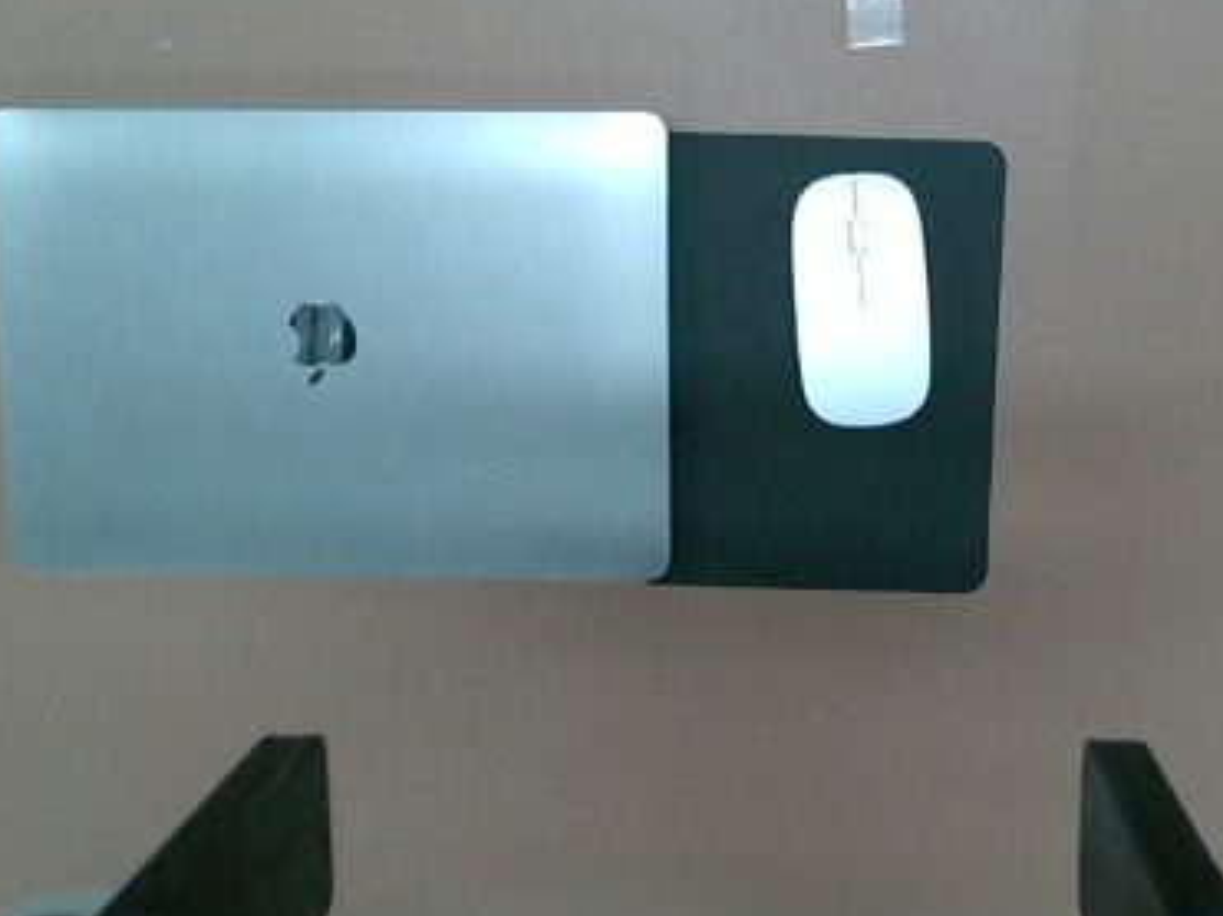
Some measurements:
(1) Looking at the white mouse at (862, 304), how wide is it? No need to be exact. Say it as you would aloud.
Solution: Six centimetres.
(2) From the image, estimate how long the white mouse at (862, 304) really is. No need to be exact. Say it as you would aloud.
Solution: Eleven centimetres.
(3) What's the physical length of the black mat at (730, 486)? No need to be exact. Say it as you would aloud.
Solution: Twenty centimetres.
(4) What is the true 3D distance from the closed silver laptop at (321, 341) to the black mat at (730, 486)? No need to be exact. Say it as you would aloud.
Solution: Nineteen centimetres.
(5) Edge to edge, how wide is the black mat at (730, 486)? No need to be exact. Say it as you would aloud.
Solution: Fifteen centimetres.
(6) What's the depth of the white mouse at (862, 304) in this frame? No need to be exact. Say it as you would aloud.
Solution: Fifty-seven centimetres.
